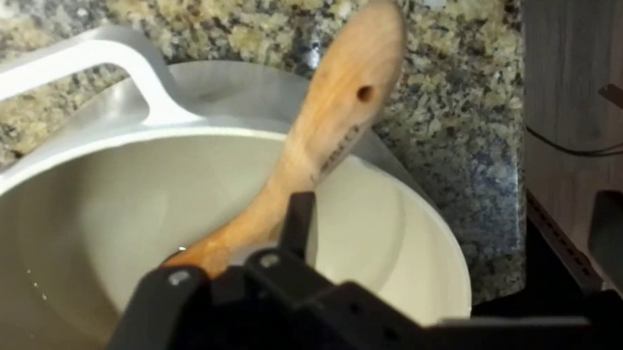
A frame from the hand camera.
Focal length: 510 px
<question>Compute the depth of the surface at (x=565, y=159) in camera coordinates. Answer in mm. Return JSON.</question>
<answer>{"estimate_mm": 1426}</answer>
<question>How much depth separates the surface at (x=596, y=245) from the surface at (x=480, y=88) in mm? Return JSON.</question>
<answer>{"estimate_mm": 163}</answer>
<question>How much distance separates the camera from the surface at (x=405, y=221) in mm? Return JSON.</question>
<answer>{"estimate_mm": 320}</answer>
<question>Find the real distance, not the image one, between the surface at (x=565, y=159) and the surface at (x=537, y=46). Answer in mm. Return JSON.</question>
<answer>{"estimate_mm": 383}</answer>
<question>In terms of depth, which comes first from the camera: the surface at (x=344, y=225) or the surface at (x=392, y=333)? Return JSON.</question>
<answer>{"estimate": "surface at (x=392, y=333)"}</answer>
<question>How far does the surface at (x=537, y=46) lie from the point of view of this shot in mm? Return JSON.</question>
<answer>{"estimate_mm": 1232}</answer>
